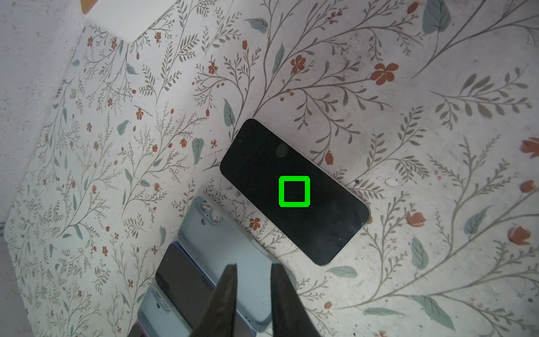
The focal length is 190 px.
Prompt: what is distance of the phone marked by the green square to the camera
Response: 0.187 meters

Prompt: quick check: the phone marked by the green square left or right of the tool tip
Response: right

